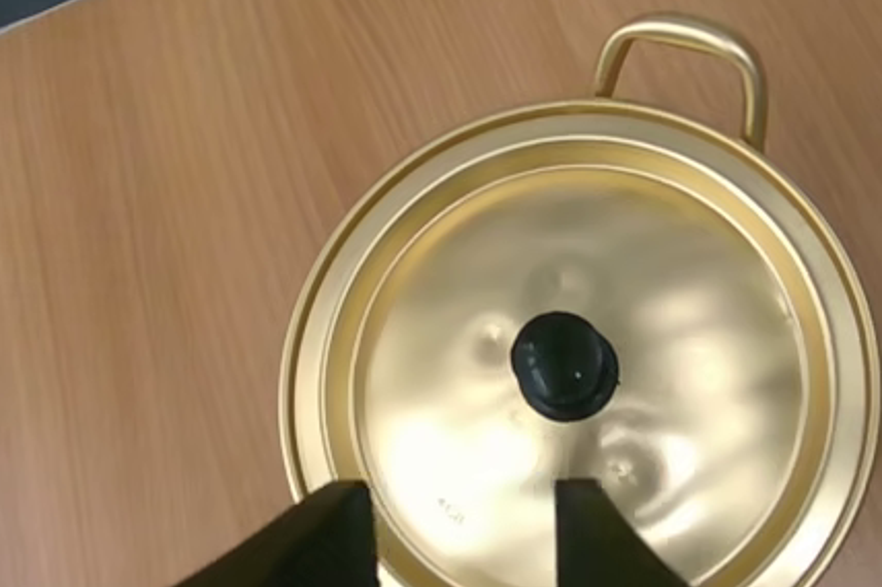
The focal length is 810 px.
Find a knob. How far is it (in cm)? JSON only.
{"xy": [561, 371], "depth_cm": 20.2}
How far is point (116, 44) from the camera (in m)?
0.380
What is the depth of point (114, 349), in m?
0.337
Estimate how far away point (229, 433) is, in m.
0.317
